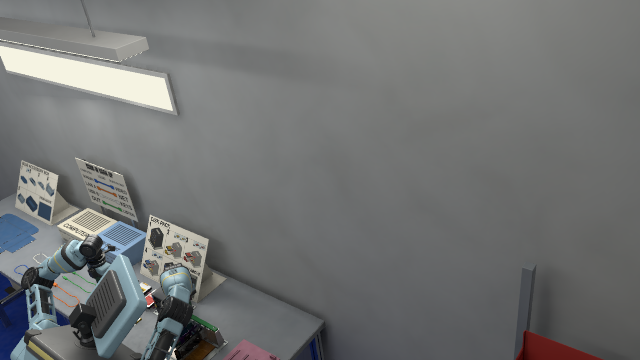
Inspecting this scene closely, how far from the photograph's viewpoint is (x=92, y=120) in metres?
2.77

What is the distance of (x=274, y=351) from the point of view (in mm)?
2247

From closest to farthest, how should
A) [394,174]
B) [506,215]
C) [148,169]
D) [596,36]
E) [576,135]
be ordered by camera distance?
[596,36]
[576,135]
[506,215]
[394,174]
[148,169]

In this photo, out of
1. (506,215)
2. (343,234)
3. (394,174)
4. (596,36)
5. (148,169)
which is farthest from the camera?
(148,169)

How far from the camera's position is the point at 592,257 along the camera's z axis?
1.46 metres

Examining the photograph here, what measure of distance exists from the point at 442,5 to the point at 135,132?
1.68 m

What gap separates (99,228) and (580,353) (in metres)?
2.42

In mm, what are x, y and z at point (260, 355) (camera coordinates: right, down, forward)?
(-238, 701, 2229)

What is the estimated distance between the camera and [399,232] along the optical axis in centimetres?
184.8

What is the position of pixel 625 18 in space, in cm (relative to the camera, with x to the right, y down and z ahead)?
(63.0, -33.3, 115.1)

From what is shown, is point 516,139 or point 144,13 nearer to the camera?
point 516,139

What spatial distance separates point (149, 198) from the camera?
280.6 cm

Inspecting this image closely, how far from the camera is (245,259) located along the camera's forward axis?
2526 mm

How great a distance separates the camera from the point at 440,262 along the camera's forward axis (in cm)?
180.0

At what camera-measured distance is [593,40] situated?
120.8 cm

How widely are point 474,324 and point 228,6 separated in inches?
51.99

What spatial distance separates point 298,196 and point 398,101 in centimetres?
63.8

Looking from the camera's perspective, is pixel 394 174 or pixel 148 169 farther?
pixel 148 169

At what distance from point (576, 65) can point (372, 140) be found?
2.108ft

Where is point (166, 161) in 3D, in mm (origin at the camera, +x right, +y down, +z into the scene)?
(-696, -84, 2533)

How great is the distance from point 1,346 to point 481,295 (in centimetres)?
325.3

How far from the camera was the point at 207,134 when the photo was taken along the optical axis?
2.24 m

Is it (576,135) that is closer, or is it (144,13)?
(576,135)
